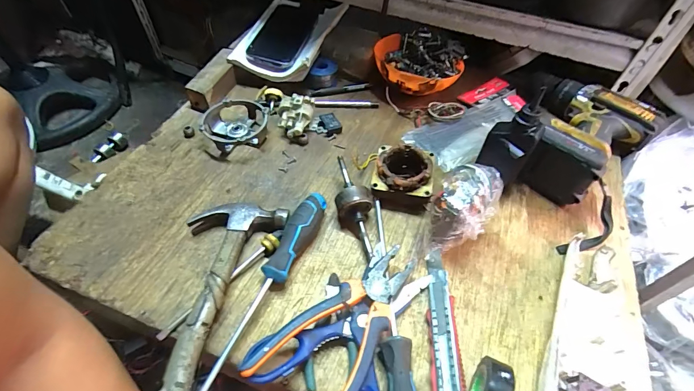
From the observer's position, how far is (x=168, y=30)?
37.29 inches

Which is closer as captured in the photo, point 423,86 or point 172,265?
point 172,265

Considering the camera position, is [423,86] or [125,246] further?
[423,86]

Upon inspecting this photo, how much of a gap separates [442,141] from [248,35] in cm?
37.9

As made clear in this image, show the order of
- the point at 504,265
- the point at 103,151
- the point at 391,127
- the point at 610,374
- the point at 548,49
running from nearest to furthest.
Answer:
the point at 610,374 < the point at 504,265 < the point at 391,127 < the point at 548,49 < the point at 103,151

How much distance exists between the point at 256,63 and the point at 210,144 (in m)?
0.165

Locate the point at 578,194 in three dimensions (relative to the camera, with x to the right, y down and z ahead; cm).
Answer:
(28.5, -0.2, 42.8)

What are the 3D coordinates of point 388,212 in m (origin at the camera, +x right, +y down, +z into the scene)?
(0.052, 0.021, 0.437)

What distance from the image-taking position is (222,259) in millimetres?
365

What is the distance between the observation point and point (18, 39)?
1.107 meters

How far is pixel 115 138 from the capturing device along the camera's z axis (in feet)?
2.929

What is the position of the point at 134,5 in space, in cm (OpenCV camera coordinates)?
(-56.9, -50.8, 93.0)

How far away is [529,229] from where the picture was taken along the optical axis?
1.407 ft

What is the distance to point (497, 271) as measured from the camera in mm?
391

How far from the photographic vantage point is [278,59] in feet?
1.805

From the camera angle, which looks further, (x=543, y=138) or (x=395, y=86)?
(x=395, y=86)

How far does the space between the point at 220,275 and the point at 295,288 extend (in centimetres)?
7.9

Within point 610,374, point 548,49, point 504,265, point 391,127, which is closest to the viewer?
point 610,374

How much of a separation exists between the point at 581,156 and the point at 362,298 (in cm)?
30.1

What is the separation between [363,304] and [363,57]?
0.411 metres

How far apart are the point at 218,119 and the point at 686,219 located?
2.267 ft

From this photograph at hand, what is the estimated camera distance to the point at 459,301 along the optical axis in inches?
14.47

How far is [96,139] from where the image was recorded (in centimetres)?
94.9
